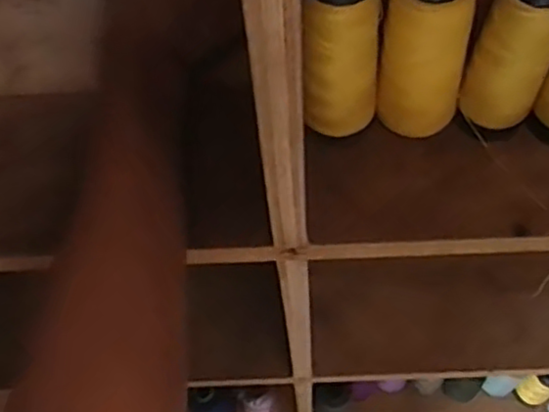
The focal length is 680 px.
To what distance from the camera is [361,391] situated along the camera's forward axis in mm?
898

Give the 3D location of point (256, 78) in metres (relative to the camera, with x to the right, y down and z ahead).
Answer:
(-0.006, -0.043, 0.226)

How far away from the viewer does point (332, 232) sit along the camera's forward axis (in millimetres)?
361

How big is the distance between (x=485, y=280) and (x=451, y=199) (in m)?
0.308

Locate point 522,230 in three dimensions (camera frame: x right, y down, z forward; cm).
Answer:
(12.9, 1.3, 35.5)

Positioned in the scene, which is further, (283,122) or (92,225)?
(92,225)

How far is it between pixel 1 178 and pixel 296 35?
0.782 feet

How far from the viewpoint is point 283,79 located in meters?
0.227

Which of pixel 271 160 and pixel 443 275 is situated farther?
pixel 443 275

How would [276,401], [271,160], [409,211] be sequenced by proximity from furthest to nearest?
[276,401]
[409,211]
[271,160]

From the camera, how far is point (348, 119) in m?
0.368

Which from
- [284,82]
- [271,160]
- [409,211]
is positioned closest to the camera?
[284,82]

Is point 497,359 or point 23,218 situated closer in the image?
point 23,218

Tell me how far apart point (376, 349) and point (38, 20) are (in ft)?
1.372

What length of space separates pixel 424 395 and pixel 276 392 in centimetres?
20.2

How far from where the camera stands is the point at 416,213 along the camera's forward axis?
36.3 centimetres

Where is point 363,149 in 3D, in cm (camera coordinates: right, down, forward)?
(4.9, -3.2, 37.6)

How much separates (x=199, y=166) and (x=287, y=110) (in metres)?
0.186

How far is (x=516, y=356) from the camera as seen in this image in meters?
0.634

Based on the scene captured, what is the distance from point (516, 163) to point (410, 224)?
0.229ft

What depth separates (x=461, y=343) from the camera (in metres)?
0.646

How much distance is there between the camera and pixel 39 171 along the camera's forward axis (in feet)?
1.234

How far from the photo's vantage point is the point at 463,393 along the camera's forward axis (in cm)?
89.3
